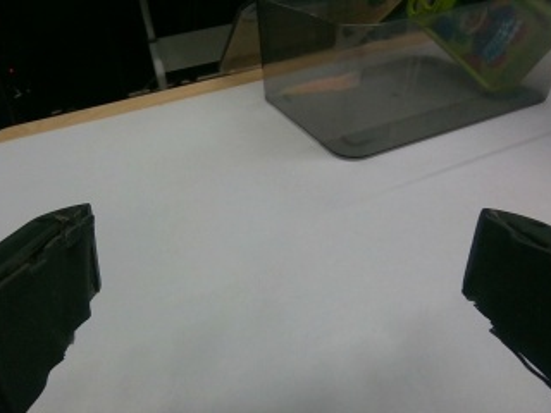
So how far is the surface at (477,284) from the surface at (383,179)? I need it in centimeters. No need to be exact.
Close to 20 cm.

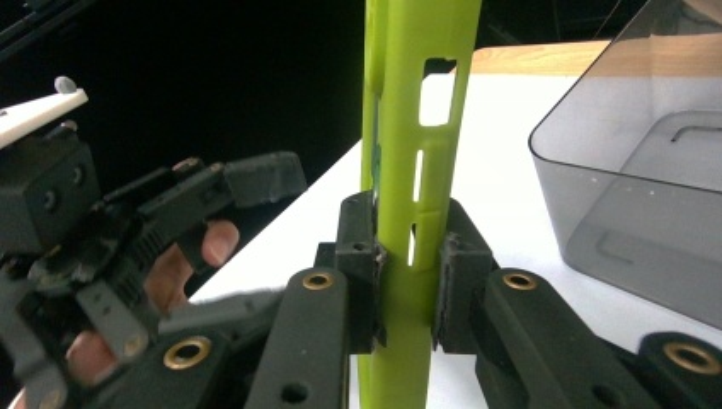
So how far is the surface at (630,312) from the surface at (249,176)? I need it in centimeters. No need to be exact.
Close to 22 cm.

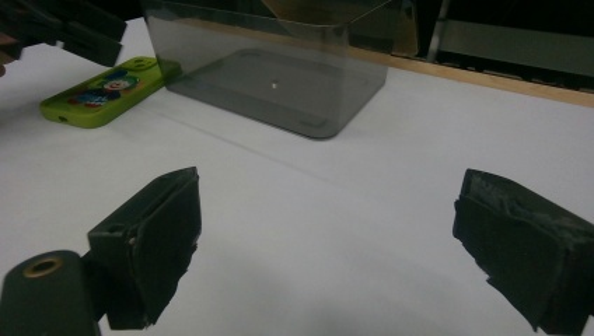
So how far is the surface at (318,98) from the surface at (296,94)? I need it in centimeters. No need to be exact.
Close to 2 cm.

